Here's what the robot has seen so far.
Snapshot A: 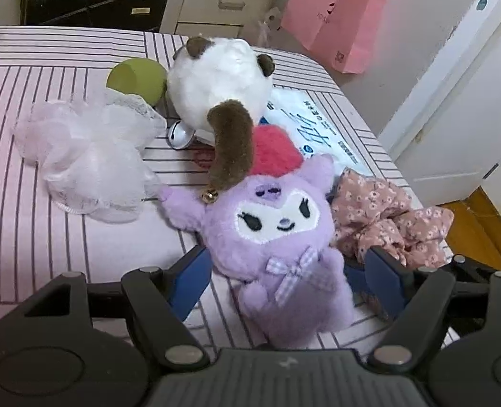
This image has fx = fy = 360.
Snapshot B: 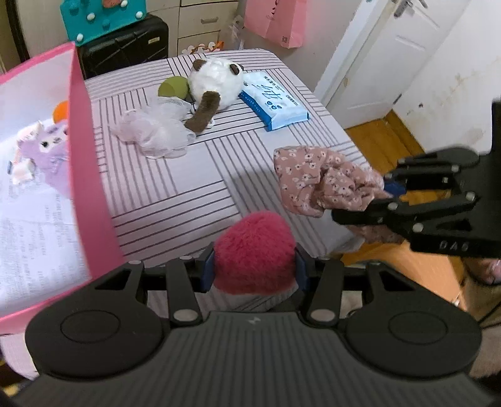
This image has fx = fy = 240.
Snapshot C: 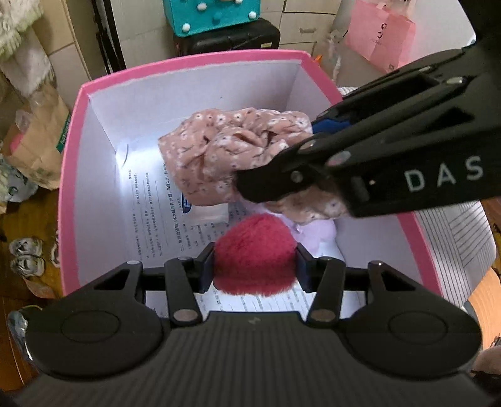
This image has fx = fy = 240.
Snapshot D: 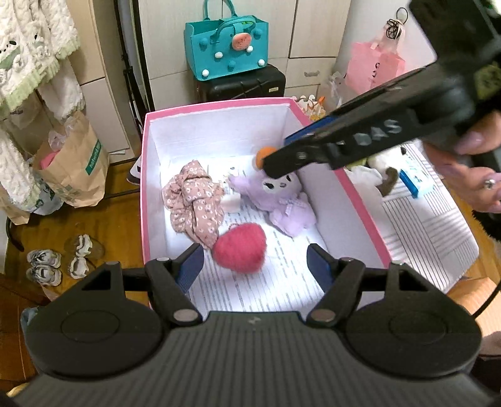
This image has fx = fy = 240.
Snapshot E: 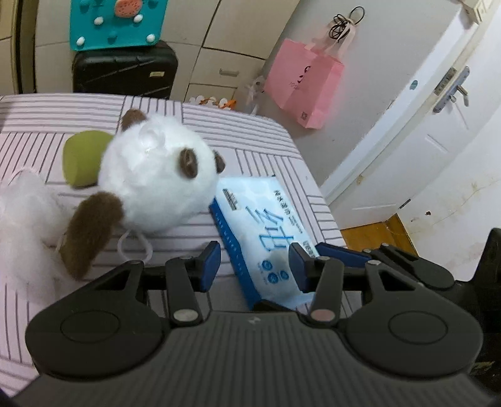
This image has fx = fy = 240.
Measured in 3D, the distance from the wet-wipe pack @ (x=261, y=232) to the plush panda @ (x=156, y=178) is 8.8 centimetres.
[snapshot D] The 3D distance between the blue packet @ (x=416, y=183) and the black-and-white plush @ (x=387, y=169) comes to 9.4 centimetres.
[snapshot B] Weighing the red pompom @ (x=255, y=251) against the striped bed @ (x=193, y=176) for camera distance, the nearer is the red pompom.
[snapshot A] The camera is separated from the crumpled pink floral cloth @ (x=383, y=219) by 22.6 centimetres.
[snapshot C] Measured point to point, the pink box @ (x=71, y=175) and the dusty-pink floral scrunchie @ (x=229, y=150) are 10.2 centimetres apart.
